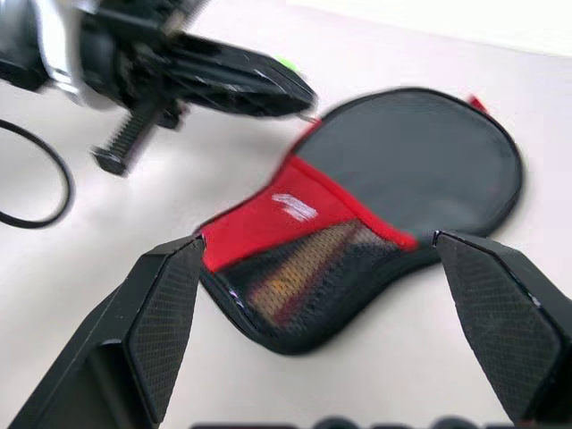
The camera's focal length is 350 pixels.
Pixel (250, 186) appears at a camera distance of 301 mm.
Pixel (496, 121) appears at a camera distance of 311 mm.
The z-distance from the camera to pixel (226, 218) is 277 mm.
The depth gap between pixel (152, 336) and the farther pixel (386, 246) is 183 mm.
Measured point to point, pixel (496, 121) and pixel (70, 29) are 326 mm apart.
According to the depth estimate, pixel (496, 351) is 75 mm from the camera.
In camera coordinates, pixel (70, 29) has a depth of 167 mm.
